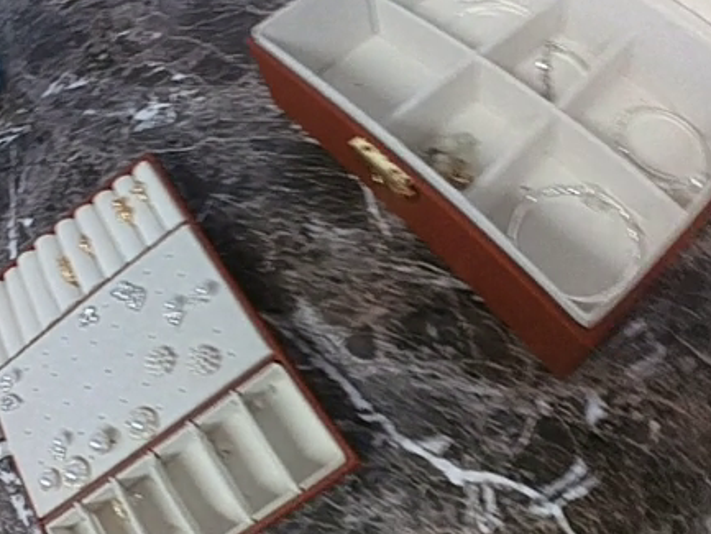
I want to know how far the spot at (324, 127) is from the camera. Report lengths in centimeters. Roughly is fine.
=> It's roughly 29 cm from the lens.
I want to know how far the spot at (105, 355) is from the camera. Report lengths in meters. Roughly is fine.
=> Close to 0.26 m.
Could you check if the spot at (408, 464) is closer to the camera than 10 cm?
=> No.
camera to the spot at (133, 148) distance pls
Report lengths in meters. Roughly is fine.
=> About 0.35 m from the camera.
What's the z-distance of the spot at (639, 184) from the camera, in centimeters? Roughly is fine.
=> Approximately 24 cm.
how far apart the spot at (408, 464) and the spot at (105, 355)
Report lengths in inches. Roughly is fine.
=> About 6 in apart.
